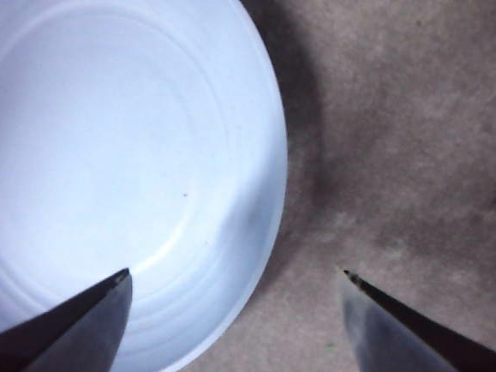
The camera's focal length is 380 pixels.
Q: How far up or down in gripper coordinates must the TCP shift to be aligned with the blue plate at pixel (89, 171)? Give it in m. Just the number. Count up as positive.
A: 0.021
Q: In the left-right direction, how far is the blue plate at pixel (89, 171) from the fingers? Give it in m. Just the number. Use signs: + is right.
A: -0.072
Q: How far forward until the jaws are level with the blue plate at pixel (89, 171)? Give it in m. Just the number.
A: 0.061
